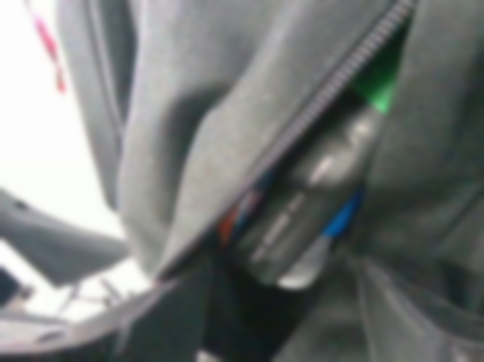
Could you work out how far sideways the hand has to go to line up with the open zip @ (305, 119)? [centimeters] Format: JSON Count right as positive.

{"right_cm": 0.8}

